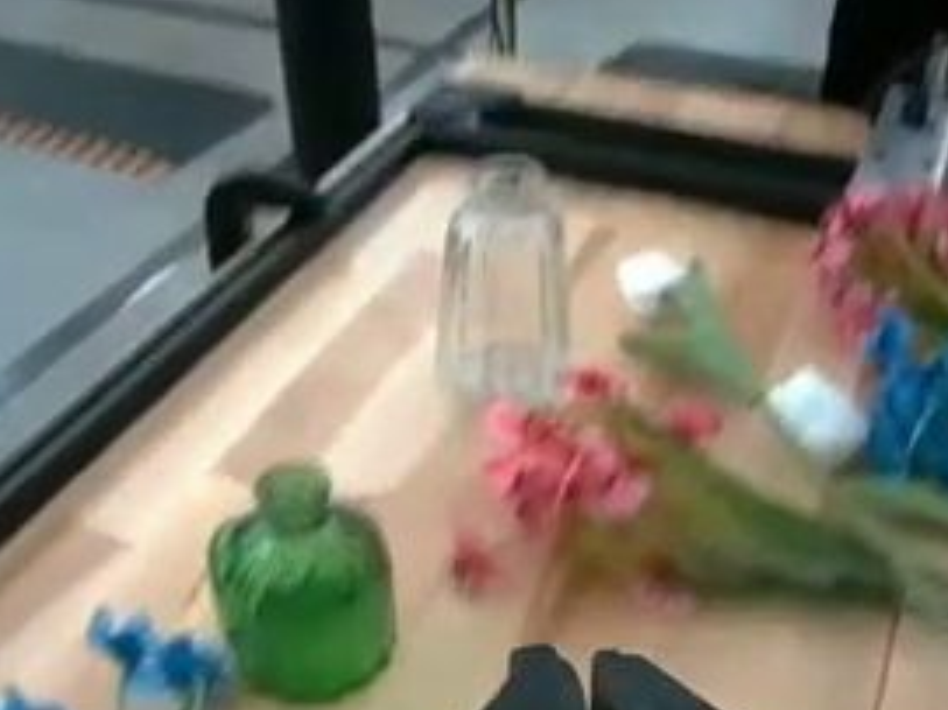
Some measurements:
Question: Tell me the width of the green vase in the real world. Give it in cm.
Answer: 6.4 cm.

